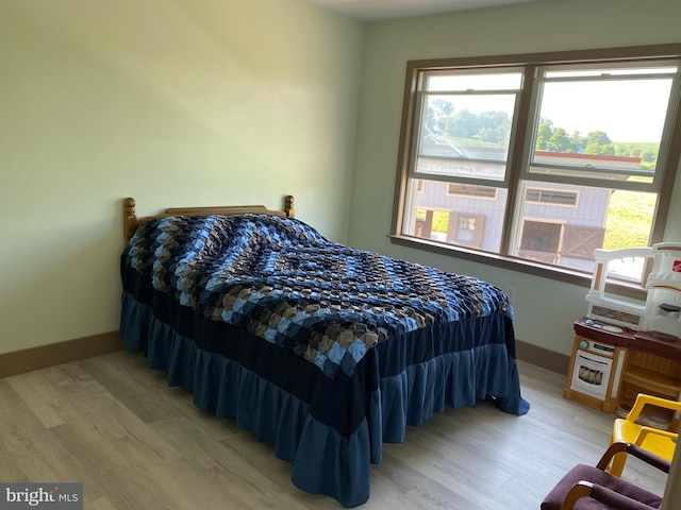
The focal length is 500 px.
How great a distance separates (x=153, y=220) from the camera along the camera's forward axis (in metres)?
3.18

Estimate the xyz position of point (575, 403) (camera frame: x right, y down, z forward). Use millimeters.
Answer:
(1418, 897, 3006)

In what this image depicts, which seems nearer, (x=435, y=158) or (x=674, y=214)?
(x=674, y=214)

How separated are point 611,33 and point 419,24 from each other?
1.48 metres

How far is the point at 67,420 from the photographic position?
2.39 metres

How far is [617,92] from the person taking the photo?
3.22 metres

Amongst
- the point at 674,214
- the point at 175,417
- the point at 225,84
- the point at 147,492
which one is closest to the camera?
the point at 147,492

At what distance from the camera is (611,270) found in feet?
10.8

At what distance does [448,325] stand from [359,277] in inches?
23.9

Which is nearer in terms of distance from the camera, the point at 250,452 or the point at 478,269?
the point at 250,452

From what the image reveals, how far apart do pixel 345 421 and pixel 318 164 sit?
2.79 meters

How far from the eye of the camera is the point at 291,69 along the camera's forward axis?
390 cm

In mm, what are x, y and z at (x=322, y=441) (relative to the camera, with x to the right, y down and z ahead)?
(-69, 730, 1943)

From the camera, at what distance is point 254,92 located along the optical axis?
12.1ft

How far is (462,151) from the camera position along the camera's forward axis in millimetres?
4027

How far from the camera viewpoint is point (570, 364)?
3.06 meters

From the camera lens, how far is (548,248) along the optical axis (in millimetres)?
3604

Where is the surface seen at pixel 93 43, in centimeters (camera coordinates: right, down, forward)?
(-141, -121, 283)

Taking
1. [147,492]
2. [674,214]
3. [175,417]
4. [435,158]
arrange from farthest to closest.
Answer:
1. [435,158]
2. [674,214]
3. [175,417]
4. [147,492]

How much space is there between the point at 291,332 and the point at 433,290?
2.94ft

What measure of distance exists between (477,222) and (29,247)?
3.08 metres

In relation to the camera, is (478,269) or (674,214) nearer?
(674,214)

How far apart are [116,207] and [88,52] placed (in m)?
0.90
